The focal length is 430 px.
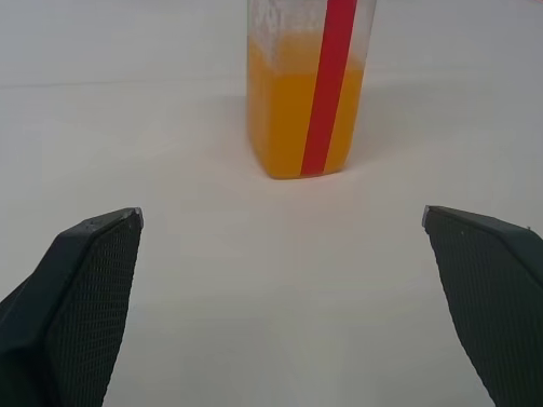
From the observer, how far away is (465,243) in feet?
0.29

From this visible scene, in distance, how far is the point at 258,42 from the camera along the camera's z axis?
0.599ft

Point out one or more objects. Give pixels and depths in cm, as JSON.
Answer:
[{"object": "orange drink", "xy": [301, 117], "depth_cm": 18.4}]

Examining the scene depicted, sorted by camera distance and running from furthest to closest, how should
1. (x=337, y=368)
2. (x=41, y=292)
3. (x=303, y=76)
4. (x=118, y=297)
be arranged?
(x=303, y=76) > (x=337, y=368) > (x=118, y=297) > (x=41, y=292)

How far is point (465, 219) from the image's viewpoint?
89 mm

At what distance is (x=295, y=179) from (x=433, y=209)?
103 millimetres

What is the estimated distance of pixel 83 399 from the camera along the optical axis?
6.8 cm

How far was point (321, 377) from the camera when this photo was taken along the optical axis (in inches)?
4.97

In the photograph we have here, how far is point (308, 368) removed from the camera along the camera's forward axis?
0.13 m

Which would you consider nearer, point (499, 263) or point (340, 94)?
point (499, 263)

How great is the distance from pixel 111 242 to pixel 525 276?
0.07 meters

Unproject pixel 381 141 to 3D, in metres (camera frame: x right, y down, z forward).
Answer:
(0.058, -0.033, 0.227)

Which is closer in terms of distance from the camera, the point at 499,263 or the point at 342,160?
the point at 499,263

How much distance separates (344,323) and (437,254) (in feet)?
0.16

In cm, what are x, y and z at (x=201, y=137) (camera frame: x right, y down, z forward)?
(-3.7, -3.5, 22.5)

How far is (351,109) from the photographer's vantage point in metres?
0.19

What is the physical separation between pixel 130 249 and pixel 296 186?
4.46 inches

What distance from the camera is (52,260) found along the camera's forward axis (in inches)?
2.73
